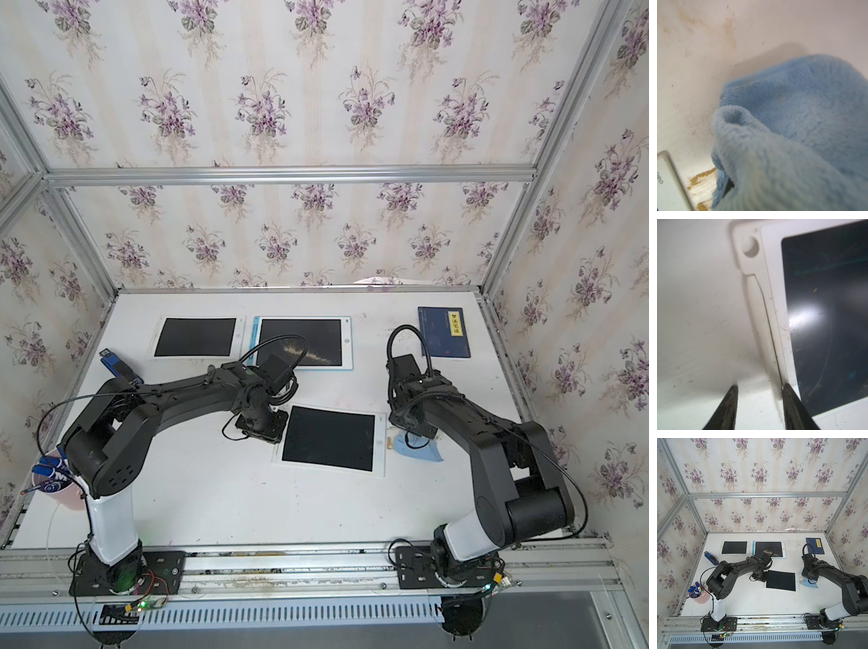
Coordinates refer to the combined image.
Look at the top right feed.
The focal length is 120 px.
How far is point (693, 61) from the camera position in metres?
0.097

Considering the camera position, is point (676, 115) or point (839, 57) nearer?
point (676, 115)

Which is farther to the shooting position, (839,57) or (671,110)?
(839,57)

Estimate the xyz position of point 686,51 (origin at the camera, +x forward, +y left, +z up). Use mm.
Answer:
(95, 67, 45)

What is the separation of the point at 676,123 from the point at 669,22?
83mm

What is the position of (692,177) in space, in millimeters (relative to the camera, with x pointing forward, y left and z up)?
(107, 69, -66)

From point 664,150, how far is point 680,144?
1.6cm

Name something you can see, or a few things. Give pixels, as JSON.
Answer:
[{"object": "light blue cloth", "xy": [811, 128]}]

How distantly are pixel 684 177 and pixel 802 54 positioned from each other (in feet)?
0.518

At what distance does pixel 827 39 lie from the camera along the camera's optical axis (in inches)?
4.81

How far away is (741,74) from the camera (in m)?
0.107

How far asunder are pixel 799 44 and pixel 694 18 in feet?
0.317

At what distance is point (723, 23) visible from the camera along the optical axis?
10.0cm

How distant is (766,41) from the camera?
11.0cm

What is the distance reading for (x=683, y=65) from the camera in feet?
0.312

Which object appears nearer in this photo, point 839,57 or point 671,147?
point 671,147

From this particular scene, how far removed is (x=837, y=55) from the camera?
12.6 cm

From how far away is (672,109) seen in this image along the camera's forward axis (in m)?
0.096
